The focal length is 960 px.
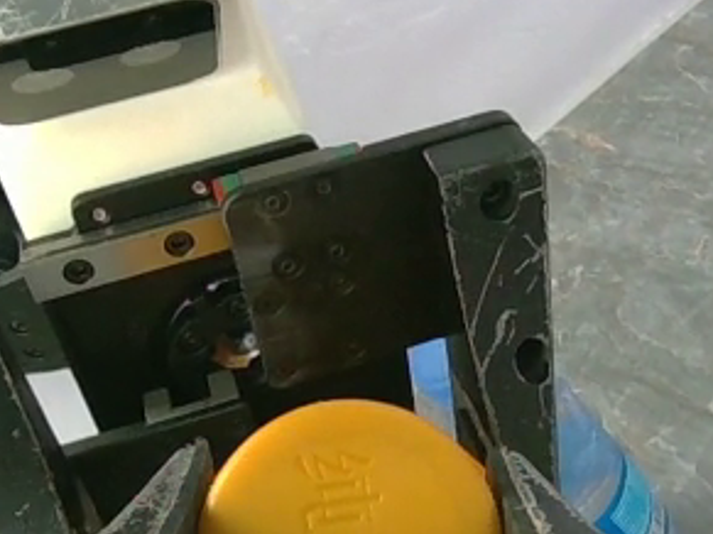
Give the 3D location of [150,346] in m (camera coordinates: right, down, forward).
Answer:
(-0.044, 0.017, 0.206)

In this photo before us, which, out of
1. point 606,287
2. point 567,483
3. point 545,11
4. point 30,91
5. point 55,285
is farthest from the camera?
point 545,11

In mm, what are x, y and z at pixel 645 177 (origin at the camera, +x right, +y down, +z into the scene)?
(206, -63, 684)

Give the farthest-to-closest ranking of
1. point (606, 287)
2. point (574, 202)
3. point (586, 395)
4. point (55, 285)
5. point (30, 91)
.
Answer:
point (574, 202) → point (606, 287) → point (586, 395) → point (55, 285) → point (30, 91)

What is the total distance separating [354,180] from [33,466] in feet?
0.26

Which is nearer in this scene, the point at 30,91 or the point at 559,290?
the point at 30,91

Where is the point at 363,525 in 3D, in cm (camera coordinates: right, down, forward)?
(0.1, 3.2, 11.6)

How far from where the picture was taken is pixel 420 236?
0.19 metres

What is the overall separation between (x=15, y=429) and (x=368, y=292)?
73mm

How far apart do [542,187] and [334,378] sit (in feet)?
0.21

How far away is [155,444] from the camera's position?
0.652 feet

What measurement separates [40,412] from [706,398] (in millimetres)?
454

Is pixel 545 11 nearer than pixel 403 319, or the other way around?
pixel 403 319

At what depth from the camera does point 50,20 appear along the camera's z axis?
0.14 m

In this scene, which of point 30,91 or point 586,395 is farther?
point 586,395

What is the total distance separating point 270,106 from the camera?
19.0cm

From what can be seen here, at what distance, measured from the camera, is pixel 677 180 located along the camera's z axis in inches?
26.15

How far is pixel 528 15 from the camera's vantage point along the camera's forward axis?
805 millimetres

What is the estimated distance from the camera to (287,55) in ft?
2.46

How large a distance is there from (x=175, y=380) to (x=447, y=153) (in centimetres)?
7.9

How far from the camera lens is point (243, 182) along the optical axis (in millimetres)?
185

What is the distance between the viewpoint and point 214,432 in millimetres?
202

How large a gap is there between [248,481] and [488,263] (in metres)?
0.08
